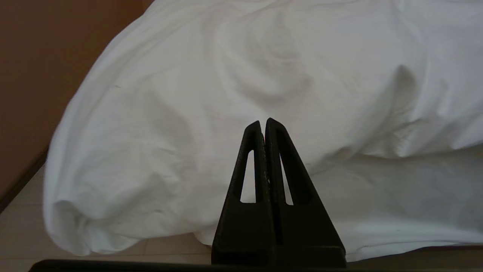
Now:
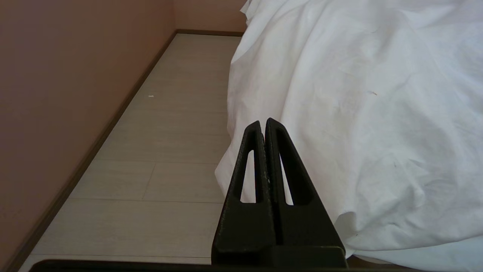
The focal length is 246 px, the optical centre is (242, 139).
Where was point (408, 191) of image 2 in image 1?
[155, 179]
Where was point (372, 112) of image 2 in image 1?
[114, 104]
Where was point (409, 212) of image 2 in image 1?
[169, 199]
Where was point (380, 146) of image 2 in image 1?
[121, 137]
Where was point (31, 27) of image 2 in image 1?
out of view
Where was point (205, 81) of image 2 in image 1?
hidden
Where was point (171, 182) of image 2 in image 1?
hidden
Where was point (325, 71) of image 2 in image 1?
[110, 67]
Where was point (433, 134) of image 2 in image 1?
[177, 122]
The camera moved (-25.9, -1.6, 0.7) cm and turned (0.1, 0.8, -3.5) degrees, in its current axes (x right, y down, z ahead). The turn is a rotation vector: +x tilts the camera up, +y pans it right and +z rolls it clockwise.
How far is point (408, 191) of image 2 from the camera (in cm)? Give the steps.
Same point in image 1: (155, 179)
Lens distortion: small
With the camera's turn undone = (155, 179) rotated by (-0.1, -0.8, 3.5) degrees = (149, 174)
Parallax in x = 149 - 408 = -259 px
Pixels from centre = 149 - 242 = -93 px
Depth = (focal length × move right - pixels from centre × move ahead) / parallax = (246 × (-25.9) - (-93) × 0.7) / (-259) = (-6371.4 - (-65.1)) / (-259) = -6306.3 / (-259) = 24.3 cm
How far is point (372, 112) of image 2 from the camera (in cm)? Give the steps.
Same point in image 1: (114, 104)
Lens distortion: small
With the camera's turn undone = (114, 104) rotated by (-0.1, -0.8, 3.5) degrees = (112, 96)
Parallax in x = 112 - 372 = -260 px
Pixels from centre = 112 - 242 = -130 px
Depth = (focal length × move right - pixels from centre × move ahead) / parallax = (246 × (-25.9) - (-130) × 0.7) / (-260) = (-6371.4 - (-91)) / (-260) = -6280.4 / (-260) = 24.2 cm
